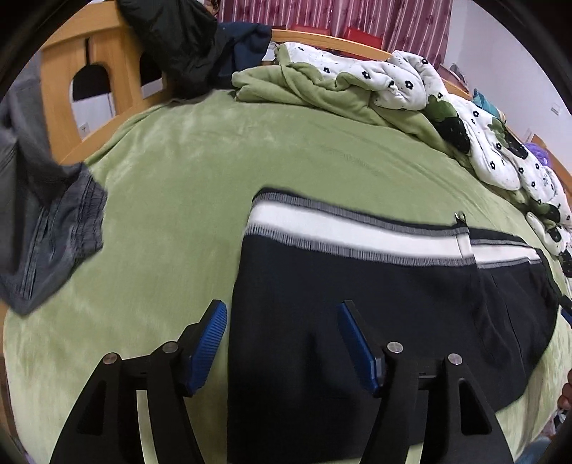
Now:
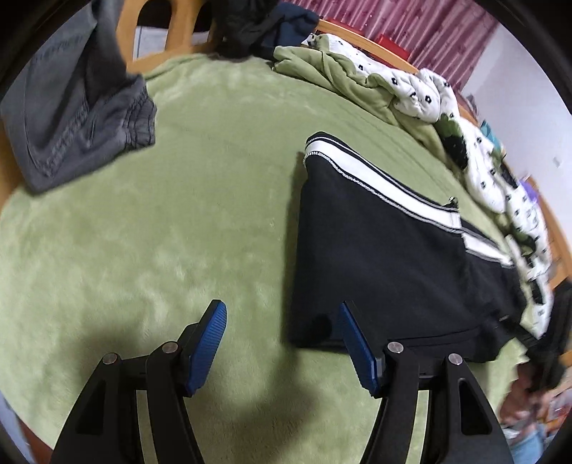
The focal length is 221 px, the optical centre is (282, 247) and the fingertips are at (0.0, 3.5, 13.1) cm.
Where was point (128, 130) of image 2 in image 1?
[75, 240]
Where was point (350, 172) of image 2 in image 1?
[306, 238]
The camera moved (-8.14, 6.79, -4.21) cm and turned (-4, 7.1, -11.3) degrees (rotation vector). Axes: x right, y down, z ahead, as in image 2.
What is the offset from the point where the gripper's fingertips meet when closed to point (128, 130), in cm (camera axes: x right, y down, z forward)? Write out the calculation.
In image 1: (75, 240)
Lens distortion: too large to triangulate
Depth by eye ≈ 18.6 cm
Right of the camera ≈ -18.2 cm
Down from the camera ≈ -13.9 cm
From the fingertips = (right, down, depth) - fingertips = (-18.2, -13.9, 18.6) - (0.0, 3.5, 13.1) = (-18.2, -17.4, 5.5) cm
Between the fingers? no
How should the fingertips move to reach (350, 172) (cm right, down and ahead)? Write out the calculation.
In image 1: (306, 238)
Lens distortion: too large to triangulate
Depth by eye ≈ 24.2 cm
Right of the camera ≈ 8.0 cm
Down from the camera ≈ -8.9 cm
From the fingertips = (right, down, depth) - fingertips = (8.0, -8.9, 24.2) - (0.0, 3.5, 13.1) = (8.0, -12.4, 11.1) cm
Between the fingers? no
